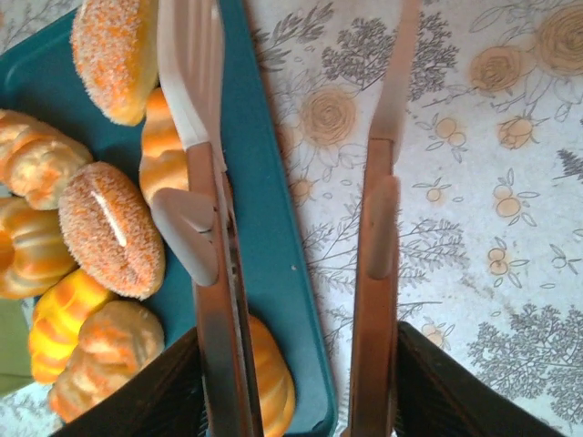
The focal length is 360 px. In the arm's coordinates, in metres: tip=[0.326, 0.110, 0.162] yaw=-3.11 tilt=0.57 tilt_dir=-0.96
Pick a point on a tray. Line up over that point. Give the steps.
Tray: at (41, 86)
Spot straight below the gripper: (372, 268)
Offset right in the picture ≈ -0.297 m
Offset up in the picture ≈ 0.161 m
Picture right, in the arm's axes = (cos(yaw), sin(yaw)) = (cos(-3.11), sin(-3.11)) = (-1.000, -0.032)
Picture up, in the arm's axes = (-sin(yaw), cos(yaw)) = (0.032, -1.000)
Move = offset right × picture right + offset up × picture up = -0.297 × (-1.000, -0.032) + 0.161 × (0.032, -1.000) = (0.302, -0.151) m
Target = tip + move = (0.326, 0.110) + (0.302, -0.151) = (0.628, -0.041) m
Distance to move = √(0.302² + (-0.151)²) = 0.338 m
Already lined up (within 0.02 m)? 0.338 ≥ 0.02, so no
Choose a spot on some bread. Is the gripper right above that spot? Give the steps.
Bread: at (112, 237)
Spot straight below the gripper: (372, 268)
Offset right in the picture ≈ -0.170 m
Offset up in the picture ≈ 0.023 m
Picture right, in the arm's axes = (cos(yaw), sin(yaw)) = (cos(-3.11), sin(-3.11)) = (-1.000, -0.032)
Picture up, in the arm's axes = (-sin(yaw), cos(yaw)) = (0.032, -1.000)
Move = offset right × picture right + offset up × picture up = -0.170 × (-1.000, -0.032) + 0.023 × (0.032, -1.000) = (0.171, -0.018) m
Target = tip + move = (0.326, 0.110) + (0.171, -0.018) = (0.497, 0.092) m
Distance to move = √(0.171² + (-0.018)²) = 0.172 m
Lined up (within 0.02 m)? 0.172 ≥ 0.02, so no
